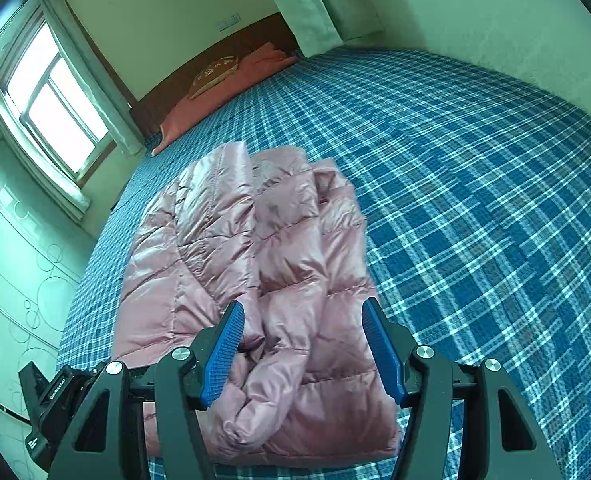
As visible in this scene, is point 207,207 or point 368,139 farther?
point 368,139

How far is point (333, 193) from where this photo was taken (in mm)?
224

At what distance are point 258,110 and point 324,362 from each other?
763mm

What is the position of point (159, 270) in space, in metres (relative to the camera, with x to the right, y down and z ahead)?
(-0.121, 0.027, 0.192)

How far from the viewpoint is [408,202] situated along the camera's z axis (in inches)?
9.37

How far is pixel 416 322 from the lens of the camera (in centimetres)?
16.7

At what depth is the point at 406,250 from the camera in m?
0.208

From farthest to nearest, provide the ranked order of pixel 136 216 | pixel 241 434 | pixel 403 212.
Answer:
pixel 136 216, pixel 403 212, pixel 241 434

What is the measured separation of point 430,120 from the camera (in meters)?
0.297

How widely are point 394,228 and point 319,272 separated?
0.108 m

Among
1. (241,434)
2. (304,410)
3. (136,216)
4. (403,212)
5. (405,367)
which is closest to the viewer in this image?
(405,367)

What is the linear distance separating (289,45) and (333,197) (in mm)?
1743

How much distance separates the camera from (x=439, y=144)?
0.262 m

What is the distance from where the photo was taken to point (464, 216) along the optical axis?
0.195 meters

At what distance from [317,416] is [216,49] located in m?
1.948

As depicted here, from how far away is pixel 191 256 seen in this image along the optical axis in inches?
7.26

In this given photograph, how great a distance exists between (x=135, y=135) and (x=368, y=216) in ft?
6.235

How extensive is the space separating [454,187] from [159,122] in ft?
6.438

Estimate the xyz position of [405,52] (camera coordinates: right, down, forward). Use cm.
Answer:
(31.8, -55.7, 51.1)

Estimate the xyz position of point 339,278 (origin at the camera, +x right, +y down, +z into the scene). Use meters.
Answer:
(0.030, 0.026, 0.164)

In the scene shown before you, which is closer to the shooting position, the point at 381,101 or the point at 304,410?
the point at 304,410

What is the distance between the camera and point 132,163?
170.4 centimetres

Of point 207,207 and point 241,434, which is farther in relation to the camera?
point 207,207
